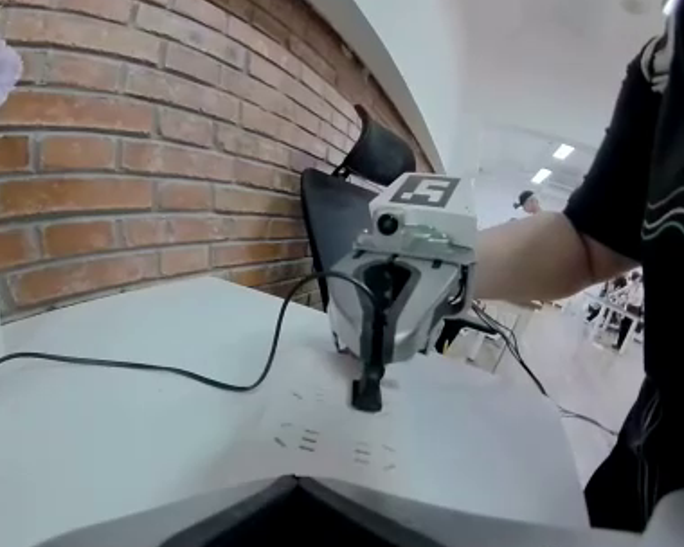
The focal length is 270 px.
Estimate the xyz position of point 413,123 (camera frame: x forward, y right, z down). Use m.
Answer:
(1.316, 0.353, -0.738)

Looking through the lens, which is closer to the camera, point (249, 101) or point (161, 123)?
point (161, 123)

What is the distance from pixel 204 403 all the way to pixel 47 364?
168 mm

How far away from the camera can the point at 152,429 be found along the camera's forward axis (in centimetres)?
12.6

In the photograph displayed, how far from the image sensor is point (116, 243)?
0.335 metres

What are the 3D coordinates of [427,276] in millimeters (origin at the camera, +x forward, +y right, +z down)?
(199, 62, 1)

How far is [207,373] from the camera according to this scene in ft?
0.654

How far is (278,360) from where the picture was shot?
243 millimetres

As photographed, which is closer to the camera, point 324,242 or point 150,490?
point 150,490

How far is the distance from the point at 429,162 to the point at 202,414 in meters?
2.198

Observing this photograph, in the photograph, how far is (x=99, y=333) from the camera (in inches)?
8.79

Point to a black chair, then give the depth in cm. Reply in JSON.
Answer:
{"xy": [341, 216], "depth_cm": 73.7}

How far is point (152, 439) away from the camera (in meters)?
0.118

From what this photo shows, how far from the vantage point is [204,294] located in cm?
39.9

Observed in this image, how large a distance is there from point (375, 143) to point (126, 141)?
53.4 cm

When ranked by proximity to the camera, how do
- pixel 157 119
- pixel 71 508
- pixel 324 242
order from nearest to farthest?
pixel 71 508, pixel 157 119, pixel 324 242

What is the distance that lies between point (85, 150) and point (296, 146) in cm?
50.4

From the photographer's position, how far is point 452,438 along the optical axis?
174 mm
